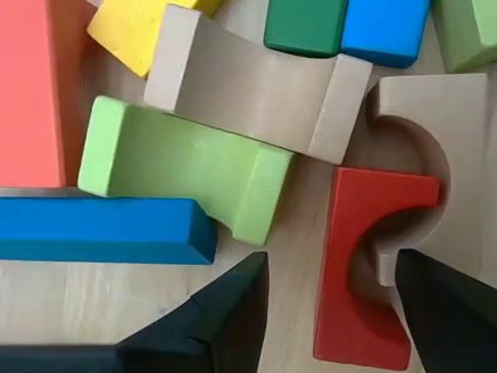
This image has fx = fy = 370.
Is it true that the blue block seen at (383, 22) is anywhere but the right half of the image?

No.

With a gradient filter shading the upper part of the frame, which of the blue block seen at (383, 22) or the red arch block seen at (361, 339) receives heavier shading?

The blue block.

